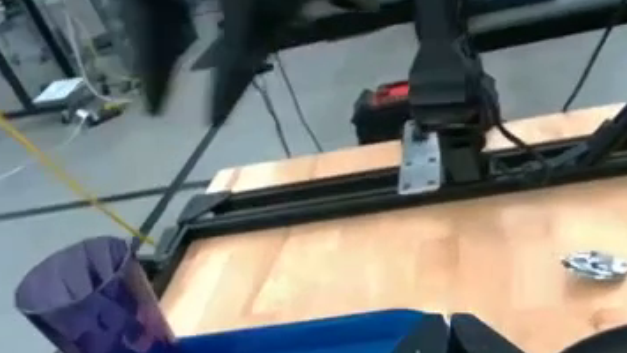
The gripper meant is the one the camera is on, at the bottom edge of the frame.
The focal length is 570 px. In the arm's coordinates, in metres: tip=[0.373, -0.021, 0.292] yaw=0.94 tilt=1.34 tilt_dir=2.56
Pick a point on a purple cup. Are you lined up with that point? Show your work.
Purple cup: pixel (108, 307)
Where the gripper would land if lowered straight down: below the picture
Gap right in the picture: about -0.266 m
Gap up in the picture: about 0.253 m
Picture right, in the arm's axes = (cos(yaw), sin(yaw)) = (cos(0.94), sin(0.94)) = (0.590, 0.808)
Picture up, in the arm's axes = (-sin(yaw), cos(yaw)) = (-0.808, 0.590)
Move = gap right * picture right + gap up * picture up = -0.266 * (0.590, 0.808) + 0.253 * (-0.808, 0.590) = (-0.361, -0.066) m
Target = tip + move = (0.373, -0.021) + (-0.361, -0.066) = (0.012, -0.087) m
Distance to move = sqrt((-0.361)^2 + (-0.066)^2) = 0.367 m
Lined up (within 0.02 m)? 0.367 >= 0.02, so no
